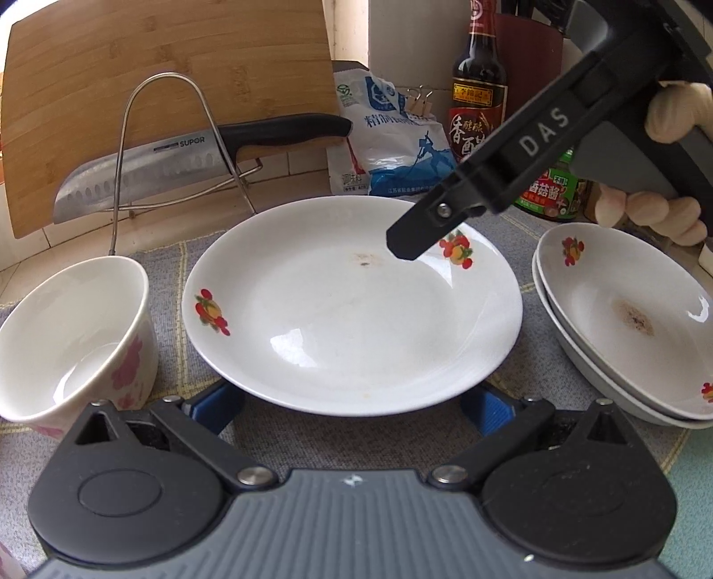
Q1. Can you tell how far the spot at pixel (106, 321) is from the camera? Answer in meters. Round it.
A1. 0.16 meters

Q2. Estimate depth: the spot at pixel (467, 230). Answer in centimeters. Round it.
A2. 21 centimeters

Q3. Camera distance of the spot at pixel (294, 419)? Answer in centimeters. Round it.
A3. 14 centimeters

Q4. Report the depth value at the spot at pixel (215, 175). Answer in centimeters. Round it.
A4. 27 centimeters

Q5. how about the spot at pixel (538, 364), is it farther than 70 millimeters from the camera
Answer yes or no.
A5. yes

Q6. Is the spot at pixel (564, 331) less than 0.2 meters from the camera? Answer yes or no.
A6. yes

